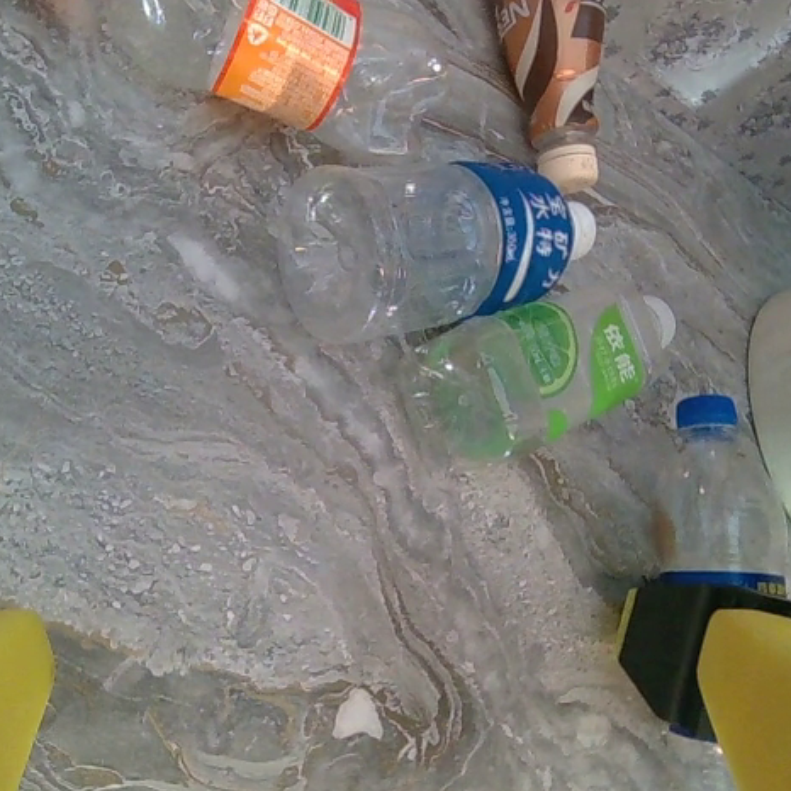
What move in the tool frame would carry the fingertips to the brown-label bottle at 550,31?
right by 9.5 cm / up by 9.7 cm / forward by 33.8 cm

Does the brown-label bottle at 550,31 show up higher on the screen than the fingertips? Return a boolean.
true

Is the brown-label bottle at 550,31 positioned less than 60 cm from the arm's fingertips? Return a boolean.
true

